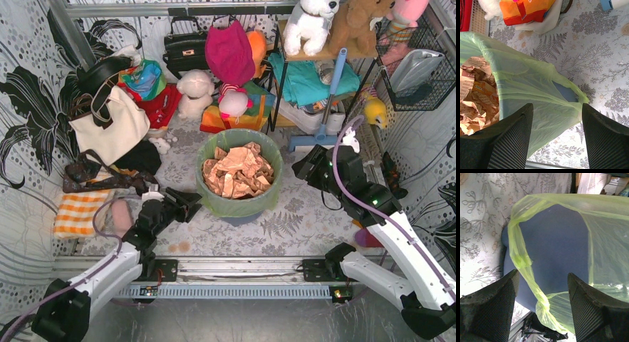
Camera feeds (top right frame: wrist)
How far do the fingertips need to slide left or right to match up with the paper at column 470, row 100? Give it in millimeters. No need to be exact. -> 121 mm left
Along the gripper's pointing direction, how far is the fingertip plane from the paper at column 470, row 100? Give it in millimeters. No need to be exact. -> 29 mm
